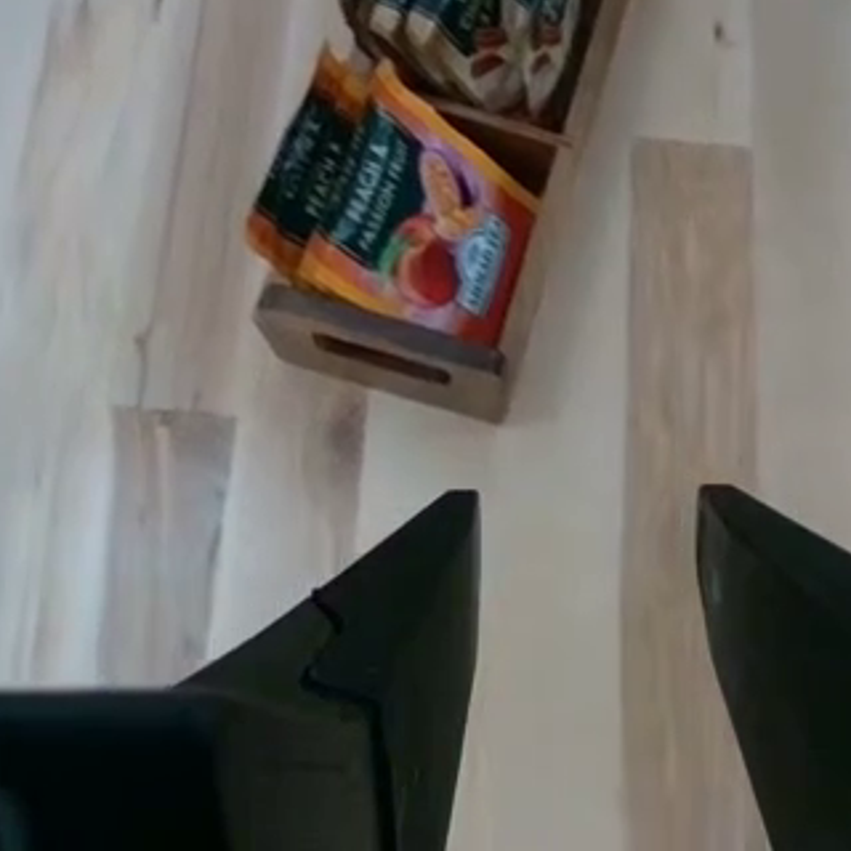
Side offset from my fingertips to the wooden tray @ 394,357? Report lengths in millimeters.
Should be 47mm left.

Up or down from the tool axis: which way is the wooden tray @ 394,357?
Move the gripper down.

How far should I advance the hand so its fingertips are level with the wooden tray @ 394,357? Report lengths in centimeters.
Around 15.2cm forward.

